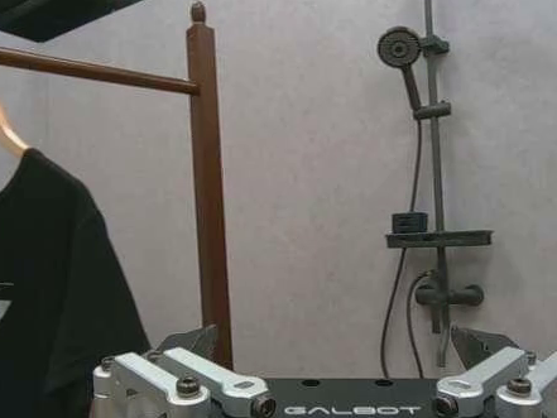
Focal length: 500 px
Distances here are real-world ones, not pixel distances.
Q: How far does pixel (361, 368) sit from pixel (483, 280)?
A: approx. 0.48 m
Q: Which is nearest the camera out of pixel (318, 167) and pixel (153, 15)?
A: pixel (318, 167)
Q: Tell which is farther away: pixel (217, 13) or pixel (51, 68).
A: pixel (217, 13)
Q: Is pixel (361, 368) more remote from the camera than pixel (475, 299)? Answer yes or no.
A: yes
